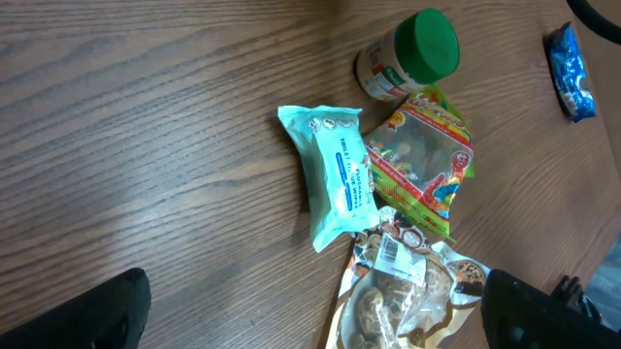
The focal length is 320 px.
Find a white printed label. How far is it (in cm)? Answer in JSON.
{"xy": [400, 263], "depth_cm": 30.1}
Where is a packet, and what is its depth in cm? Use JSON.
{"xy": [322, 127], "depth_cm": 26.4}
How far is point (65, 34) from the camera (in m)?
0.21
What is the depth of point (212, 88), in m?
0.26
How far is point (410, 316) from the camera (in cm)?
29.0
